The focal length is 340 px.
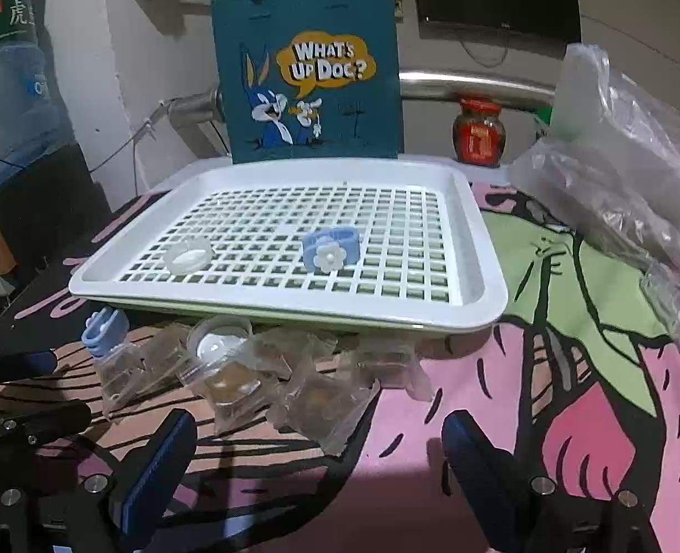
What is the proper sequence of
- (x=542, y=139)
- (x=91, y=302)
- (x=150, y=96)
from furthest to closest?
(x=150, y=96) → (x=542, y=139) → (x=91, y=302)

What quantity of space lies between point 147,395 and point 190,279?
99mm

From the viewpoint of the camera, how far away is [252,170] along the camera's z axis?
390 mm

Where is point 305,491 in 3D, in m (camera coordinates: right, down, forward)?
(-0.014, 0.090, 0.123)

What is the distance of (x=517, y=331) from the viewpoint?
0.191m

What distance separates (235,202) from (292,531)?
1.081 ft

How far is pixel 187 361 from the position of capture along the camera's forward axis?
0.538 ft

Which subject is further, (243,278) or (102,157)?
(102,157)

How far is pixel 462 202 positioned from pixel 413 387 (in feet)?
0.552

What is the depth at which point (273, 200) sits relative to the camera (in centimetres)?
35.0

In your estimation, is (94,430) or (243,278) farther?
(243,278)

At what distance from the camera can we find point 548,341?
18.2 centimetres

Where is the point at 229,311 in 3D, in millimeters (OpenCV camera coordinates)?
(-58, 18, 174)

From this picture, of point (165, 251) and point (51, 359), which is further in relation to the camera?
point (165, 251)

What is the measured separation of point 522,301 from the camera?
212 millimetres

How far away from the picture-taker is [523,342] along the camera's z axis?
18.3cm

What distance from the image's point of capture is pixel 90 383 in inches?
6.80

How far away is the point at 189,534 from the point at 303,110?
1.639 ft

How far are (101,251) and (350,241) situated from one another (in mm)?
219

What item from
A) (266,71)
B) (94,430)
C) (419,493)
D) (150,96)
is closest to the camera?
(419,493)

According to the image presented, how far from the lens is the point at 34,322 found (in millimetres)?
231

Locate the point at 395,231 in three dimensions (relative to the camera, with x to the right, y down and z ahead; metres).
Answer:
(0.046, -0.037, 0.279)

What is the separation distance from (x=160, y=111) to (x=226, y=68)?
0.201 meters
